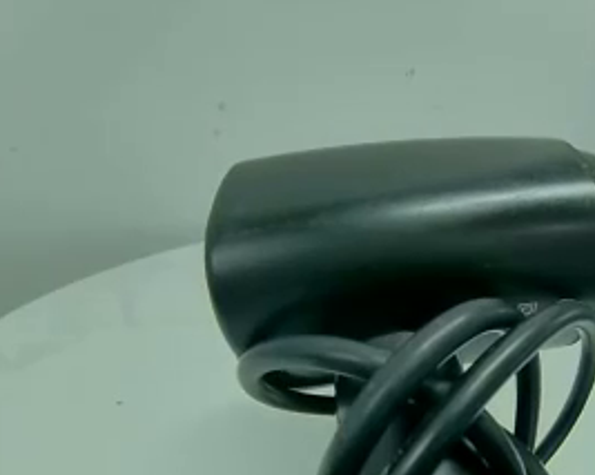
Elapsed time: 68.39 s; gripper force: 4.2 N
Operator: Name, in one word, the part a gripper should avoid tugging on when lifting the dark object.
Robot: Cord
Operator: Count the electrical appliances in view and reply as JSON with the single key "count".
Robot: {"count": 1}
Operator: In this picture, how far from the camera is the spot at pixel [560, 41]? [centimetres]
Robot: Approx. 49.7cm
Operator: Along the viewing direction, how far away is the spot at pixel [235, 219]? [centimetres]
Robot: Approx. 10.2cm
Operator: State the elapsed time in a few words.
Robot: 68.39 s elapsed
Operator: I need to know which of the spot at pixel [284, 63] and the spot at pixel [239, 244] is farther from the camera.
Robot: The spot at pixel [284, 63]
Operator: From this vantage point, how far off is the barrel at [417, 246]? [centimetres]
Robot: Approx. 8.3cm
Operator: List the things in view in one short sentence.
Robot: A black hair dryer with a looped cord sits on a white table in front of a plain wall.
